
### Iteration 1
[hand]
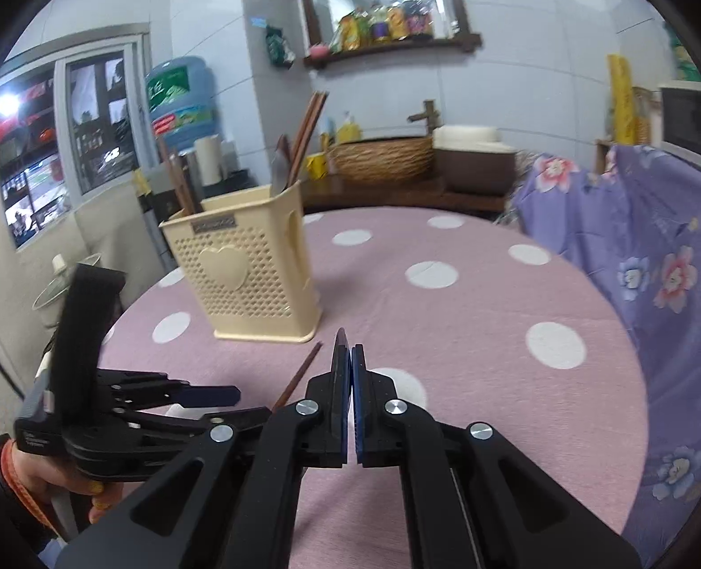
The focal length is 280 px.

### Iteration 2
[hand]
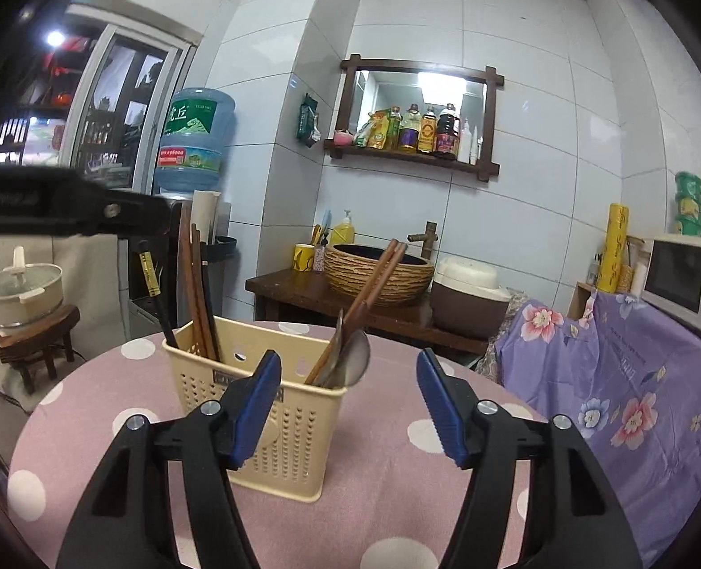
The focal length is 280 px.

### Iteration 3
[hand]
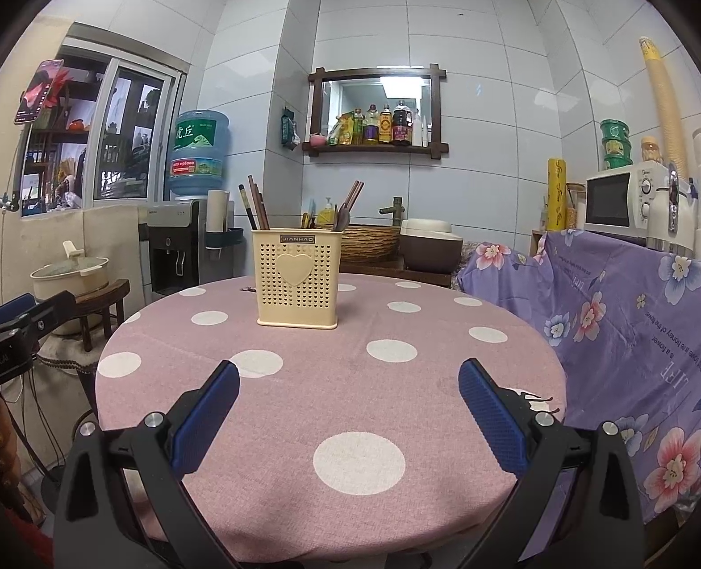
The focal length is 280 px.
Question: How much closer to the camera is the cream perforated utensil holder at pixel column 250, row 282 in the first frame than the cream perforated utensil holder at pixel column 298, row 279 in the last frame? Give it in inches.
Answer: 6.6

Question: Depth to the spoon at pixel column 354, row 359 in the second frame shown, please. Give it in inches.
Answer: 6.9

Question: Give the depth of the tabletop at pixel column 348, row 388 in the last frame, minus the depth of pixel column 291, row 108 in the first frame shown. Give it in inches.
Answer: -27.2

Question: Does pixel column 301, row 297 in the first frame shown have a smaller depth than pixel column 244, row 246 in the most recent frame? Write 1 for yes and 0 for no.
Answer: 1

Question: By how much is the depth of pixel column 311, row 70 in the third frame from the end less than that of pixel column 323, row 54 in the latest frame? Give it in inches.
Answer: 9.8

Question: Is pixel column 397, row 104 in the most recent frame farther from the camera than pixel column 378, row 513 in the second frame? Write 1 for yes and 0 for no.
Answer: 1

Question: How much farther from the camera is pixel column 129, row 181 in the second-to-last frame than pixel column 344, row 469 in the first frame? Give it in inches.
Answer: 24.6

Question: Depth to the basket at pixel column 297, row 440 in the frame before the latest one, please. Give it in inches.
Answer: 7.1

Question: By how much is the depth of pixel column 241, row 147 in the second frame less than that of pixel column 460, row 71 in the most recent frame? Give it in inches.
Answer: 8.4

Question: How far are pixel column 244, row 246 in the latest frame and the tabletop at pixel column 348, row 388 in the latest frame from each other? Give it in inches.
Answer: 42.6

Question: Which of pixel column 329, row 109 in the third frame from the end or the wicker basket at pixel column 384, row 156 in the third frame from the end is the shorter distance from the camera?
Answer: wicker basket at pixel column 384, row 156 in the third frame from the end

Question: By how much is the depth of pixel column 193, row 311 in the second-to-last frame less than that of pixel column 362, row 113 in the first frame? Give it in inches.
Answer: 33.5

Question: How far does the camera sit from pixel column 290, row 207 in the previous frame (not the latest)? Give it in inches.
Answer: 42.4

